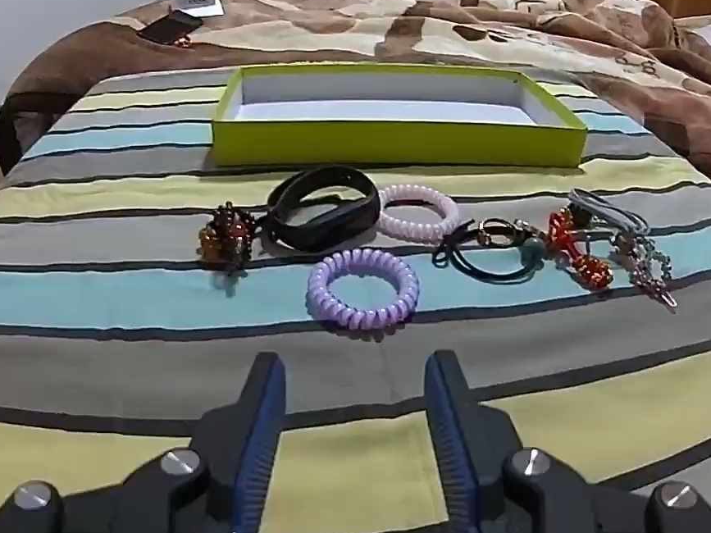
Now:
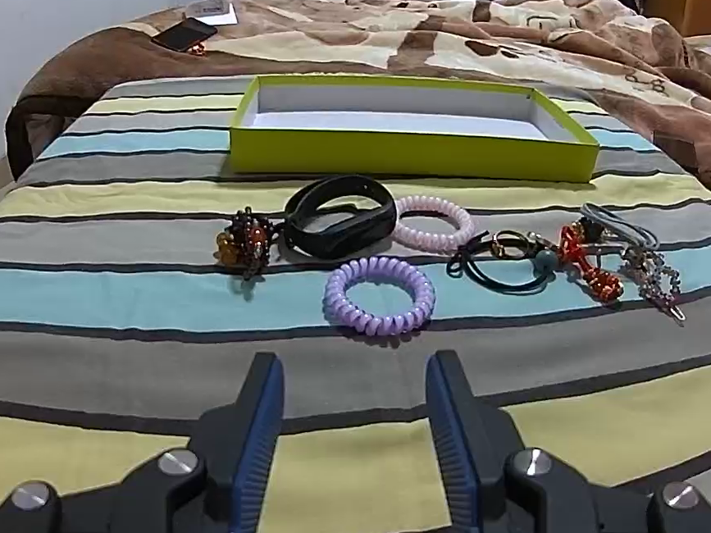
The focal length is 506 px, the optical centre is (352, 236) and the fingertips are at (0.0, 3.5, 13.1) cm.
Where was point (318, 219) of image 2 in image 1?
[301, 212]
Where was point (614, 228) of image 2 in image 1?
[603, 213]
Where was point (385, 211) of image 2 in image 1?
[369, 201]
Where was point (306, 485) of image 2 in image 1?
[288, 484]
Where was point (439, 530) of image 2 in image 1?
[424, 529]
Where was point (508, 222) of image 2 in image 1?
[495, 209]
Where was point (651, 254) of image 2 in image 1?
[641, 240]
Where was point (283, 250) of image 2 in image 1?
[266, 244]
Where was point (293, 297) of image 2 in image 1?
[276, 291]
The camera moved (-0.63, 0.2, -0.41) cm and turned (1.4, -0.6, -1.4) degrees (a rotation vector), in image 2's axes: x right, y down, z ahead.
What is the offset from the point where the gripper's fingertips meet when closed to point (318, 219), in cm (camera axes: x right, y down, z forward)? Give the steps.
Match in image 1: (301, 212)
Lens distortion: small
Corrected for the turn = (301, 212) rotated by (-1.4, 0.6, 1.4) degrees = (307, 223)
Shift in x = 307 − 318 = -11 px
Pixels from centre = 307 − 352 = -45 px
Depth = (focal length × move right − pixels from centre × move ahead) ÷ shift = (506 × (-0.63) − (-45) × (-0.41)) ÷ (-11) = (-318.78 − 18.45) ÷ (-11) = -337.23 ÷ (-11) = 30.7 cm
Right of the camera = (x − centre x) × depth ÷ focal length = (318 − 352) × 30.7 ÷ 506 = -2.1 cm
Down from the camera = (y − centre y) × depth ÷ focal length = (219 − 236) × 30.7 ÷ 506 = -1.0 cm
Offset = (right, down, depth) − fingertips = (-2.1, -1.0, 30.7) − (0.0, 3.5, 13.1) = (-2.1, -4.5, 17.6) cm
Would closing now pinch that exact spot? no
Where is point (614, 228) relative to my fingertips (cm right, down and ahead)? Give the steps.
Match in image 1: (603, 213)
Lens distortion: too large to triangulate
Estimated depth ≈ 29.3 cm
Right of the camera ≈ 16.8 cm
Down from the camera ≈ -0.5 cm
Offset = (right, down, depth) − fingertips = (16.8, -0.5, 29.3) − (0.0, 3.5, 13.1) = (16.8, -4.0, 16.2) cm
Would closing now pinch that exact spot? no
